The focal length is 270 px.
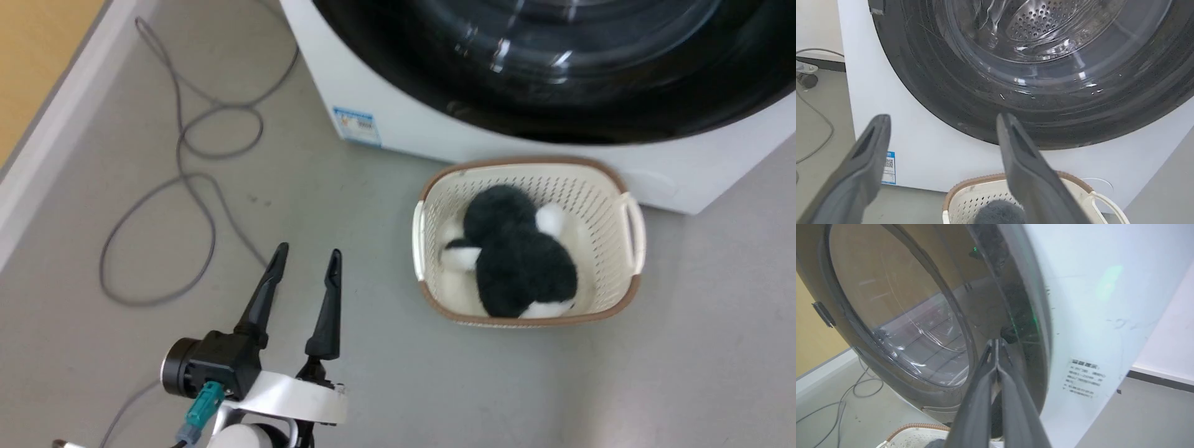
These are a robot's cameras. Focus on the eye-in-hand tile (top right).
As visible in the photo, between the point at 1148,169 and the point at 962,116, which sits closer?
the point at 962,116

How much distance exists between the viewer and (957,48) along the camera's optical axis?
0.42 metres

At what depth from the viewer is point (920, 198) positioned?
62.4 centimetres

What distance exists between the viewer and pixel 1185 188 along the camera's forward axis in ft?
2.75

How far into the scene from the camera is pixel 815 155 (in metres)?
0.65

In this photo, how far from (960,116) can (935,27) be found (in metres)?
0.15

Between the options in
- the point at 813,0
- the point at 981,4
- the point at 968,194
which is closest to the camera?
the point at 981,4

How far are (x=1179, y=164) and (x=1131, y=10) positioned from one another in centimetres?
69.6

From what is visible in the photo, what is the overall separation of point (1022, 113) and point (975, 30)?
0.16 metres

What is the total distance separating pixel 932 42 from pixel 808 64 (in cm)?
79.8

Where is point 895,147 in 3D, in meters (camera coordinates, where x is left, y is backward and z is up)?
(0.202, -0.522, -0.073)

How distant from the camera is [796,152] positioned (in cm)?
64.6

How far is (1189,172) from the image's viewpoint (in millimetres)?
900

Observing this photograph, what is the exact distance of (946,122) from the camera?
44.8 cm

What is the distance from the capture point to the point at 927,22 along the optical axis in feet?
1.21

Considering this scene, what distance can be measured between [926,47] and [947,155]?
0.24m

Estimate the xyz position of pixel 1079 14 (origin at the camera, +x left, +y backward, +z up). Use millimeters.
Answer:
(-127, -431, 150)

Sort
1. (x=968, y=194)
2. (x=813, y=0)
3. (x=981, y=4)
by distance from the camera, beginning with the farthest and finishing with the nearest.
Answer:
1. (x=813, y=0)
2. (x=968, y=194)
3. (x=981, y=4)

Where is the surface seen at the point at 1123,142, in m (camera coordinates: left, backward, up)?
(-0.233, -0.534, -0.056)

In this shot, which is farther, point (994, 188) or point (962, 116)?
point (994, 188)

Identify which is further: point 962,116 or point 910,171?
point 910,171

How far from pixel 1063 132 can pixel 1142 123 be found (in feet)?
0.40

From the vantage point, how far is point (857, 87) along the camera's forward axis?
43.8 centimetres
